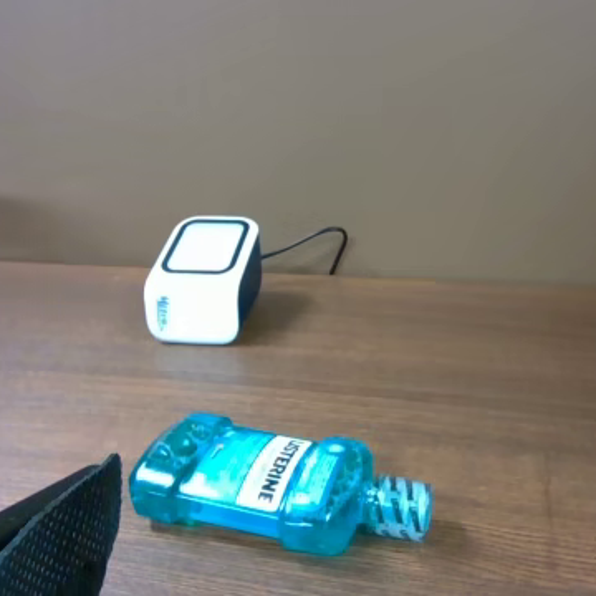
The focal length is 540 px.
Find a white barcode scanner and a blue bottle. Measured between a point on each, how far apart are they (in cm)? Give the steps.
White barcode scanner: pixel (204, 280), depth ≈ 48.3 cm
Blue bottle: pixel (288, 489), depth ≈ 28.0 cm
Difference across the image ≈ 15.9 cm
Depth difference = 48.3 − 28.0 = 20.3 cm
Straight-line distance = √(difference across the image² + depth difference²) = √(15.9² + 20.3²) = 25.8 cm
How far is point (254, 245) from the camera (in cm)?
52.1
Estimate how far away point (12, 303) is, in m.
0.575
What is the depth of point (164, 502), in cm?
29.0
